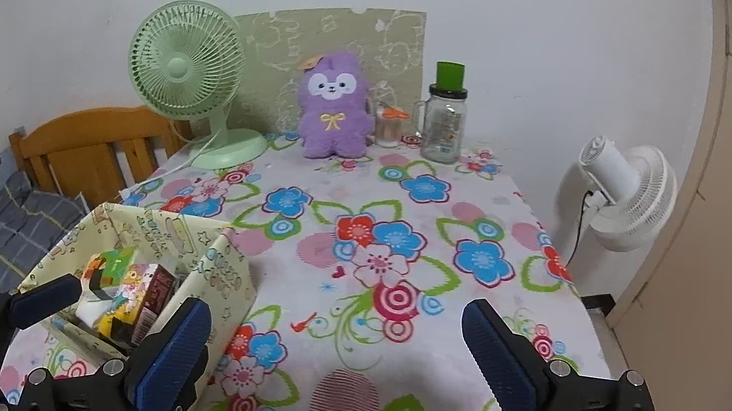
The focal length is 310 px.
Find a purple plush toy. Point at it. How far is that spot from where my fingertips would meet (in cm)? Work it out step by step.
Where the fingertips would meet: pixel (337, 299), depth ≈ 12.9 cm
Purple plush toy: pixel (336, 124), depth ≈ 55.0 cm
Ahead = object depth − fingertip depth = 55.0 − 12.9 = 42.1 cm
Right of the fingertips ≈ 0.1 cm
Down from the fingertips ≈ -20.0 cm
Straight-line distance = √(ahead² + right² + down²) = √(42.1² + 0.1² + (-20.0)²) = 46.6 cm
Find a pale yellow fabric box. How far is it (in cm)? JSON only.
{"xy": [218, 278], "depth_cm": 23.6}
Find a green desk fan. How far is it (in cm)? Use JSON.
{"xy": [188, 56], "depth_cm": 40.4}
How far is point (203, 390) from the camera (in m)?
0.217
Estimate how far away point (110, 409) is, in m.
0.048
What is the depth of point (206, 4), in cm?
37.1
